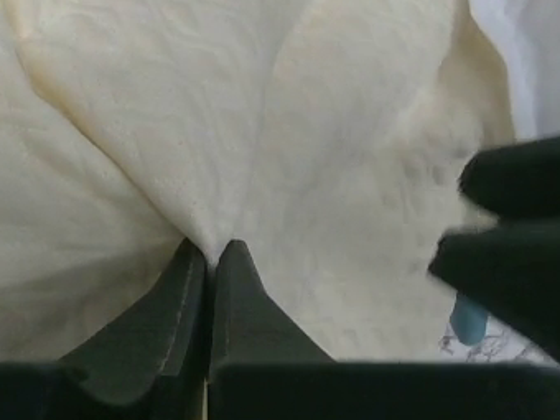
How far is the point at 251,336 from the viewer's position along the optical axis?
90 millimetres

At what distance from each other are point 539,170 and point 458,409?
142 mm

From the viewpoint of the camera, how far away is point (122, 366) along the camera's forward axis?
0.257 ft

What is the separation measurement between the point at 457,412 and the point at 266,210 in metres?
0.138

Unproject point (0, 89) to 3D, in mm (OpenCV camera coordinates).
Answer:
(-50, -21, 111)

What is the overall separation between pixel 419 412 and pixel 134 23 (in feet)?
0.384

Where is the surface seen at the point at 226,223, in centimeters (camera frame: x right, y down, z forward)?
(-1.3, 0.3, 15.1)

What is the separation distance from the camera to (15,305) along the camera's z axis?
119 mm

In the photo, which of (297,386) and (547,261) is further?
(547,261)

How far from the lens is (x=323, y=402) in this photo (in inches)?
1.30

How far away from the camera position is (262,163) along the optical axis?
0.549 ft

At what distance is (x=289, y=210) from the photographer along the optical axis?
17.8cm

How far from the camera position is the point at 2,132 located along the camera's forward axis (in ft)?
0.365

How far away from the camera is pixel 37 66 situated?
4.62 inches

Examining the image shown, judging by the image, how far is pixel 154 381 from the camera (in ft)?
0.238

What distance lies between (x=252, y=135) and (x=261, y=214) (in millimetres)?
21

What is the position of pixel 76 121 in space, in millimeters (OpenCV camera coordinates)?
(-40, -17, 124)

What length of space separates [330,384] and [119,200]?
103mm

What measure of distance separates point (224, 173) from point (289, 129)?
31mm

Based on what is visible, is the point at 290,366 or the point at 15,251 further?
the point at 15,251
